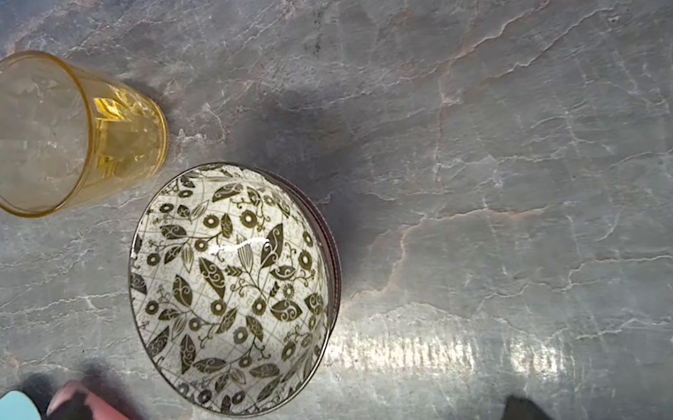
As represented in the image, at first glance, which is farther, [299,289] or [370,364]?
[370,364]

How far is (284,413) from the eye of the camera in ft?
1.06

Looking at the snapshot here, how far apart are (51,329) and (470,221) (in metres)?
0.31

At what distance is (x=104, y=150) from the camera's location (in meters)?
0.24

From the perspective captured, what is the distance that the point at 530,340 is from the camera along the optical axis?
289mm

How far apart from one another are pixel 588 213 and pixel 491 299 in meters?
0.07

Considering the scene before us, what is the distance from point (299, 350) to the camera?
0.26 meters

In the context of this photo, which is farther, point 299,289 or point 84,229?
point 84,229

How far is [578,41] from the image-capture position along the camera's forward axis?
0.27 metres

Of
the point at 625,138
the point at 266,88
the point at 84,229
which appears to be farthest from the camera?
the point at 84,229

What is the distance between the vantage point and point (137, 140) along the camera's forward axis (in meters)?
0.28

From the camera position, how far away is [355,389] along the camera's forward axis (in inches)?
12.31

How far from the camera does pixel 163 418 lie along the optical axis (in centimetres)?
34.4

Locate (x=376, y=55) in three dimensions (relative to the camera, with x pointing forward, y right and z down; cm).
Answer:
(28.7, 2.4, -8.9)

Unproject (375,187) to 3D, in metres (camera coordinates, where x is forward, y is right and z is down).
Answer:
(0.296, 0.023, -0.014)

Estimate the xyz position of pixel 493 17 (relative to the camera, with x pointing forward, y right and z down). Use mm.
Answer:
(273, 89, -104)

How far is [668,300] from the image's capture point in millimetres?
273

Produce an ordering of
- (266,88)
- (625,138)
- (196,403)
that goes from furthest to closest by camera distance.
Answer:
(266,88) > (625,138) > (196,403)

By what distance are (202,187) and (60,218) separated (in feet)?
0.54

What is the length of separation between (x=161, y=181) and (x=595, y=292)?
0.895 feet

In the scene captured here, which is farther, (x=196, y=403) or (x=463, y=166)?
(x=463, y=166)

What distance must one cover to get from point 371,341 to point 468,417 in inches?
2.62

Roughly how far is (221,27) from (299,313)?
0.18 m
